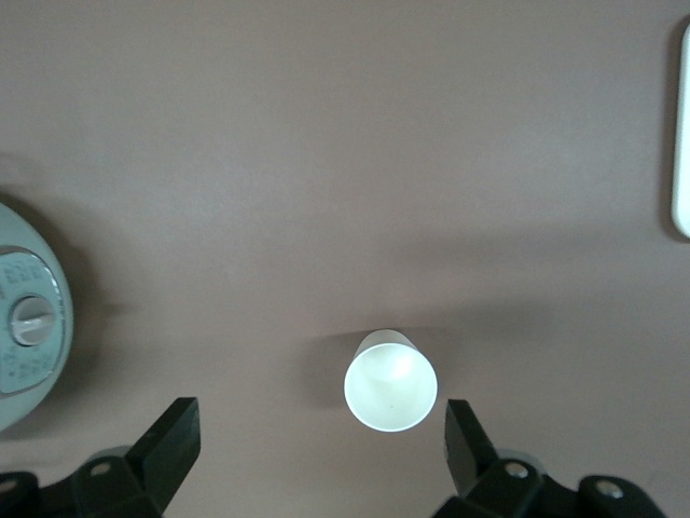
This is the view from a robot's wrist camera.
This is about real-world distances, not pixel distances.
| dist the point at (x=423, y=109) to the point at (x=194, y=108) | 8.7 in. |
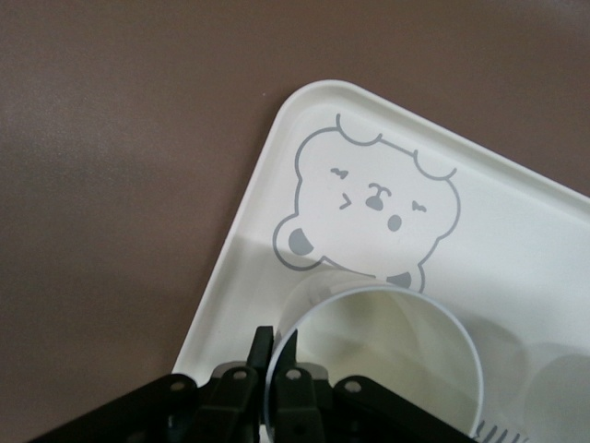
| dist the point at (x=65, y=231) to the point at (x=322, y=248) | 5.4 in. |
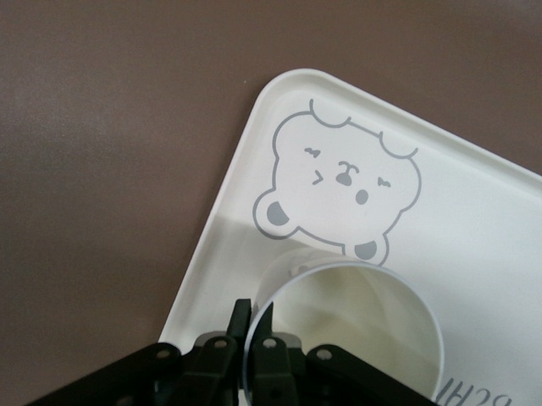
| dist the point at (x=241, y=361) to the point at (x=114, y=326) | 4.4 in. |
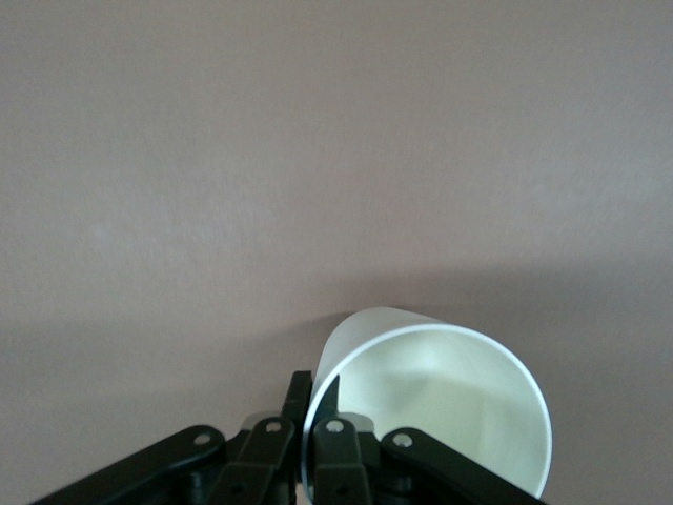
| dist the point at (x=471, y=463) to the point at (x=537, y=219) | 6.1 in. |
